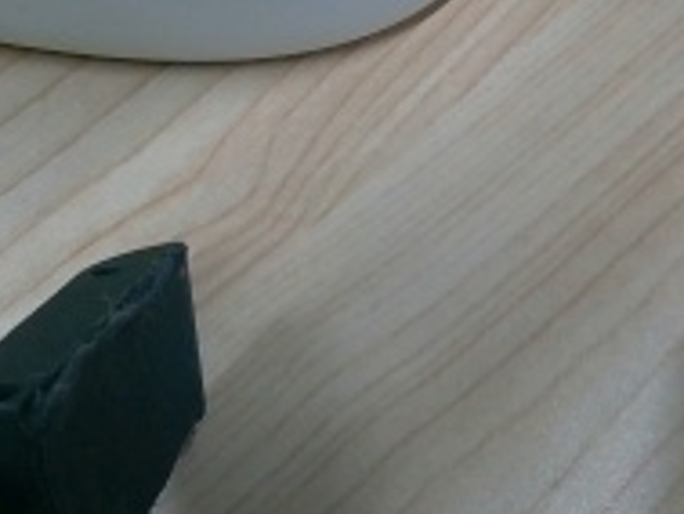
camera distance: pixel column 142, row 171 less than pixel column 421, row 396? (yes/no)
no
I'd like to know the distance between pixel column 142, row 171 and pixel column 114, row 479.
Approximately 0.062 meters.
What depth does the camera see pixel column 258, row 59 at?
Somewhere near 0.130 meters.
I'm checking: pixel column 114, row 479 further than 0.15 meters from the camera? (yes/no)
no
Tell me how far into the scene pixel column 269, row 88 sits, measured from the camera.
About 0.129 meters.
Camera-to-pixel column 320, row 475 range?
0.099 meters.
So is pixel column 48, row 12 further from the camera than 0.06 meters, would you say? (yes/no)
yes
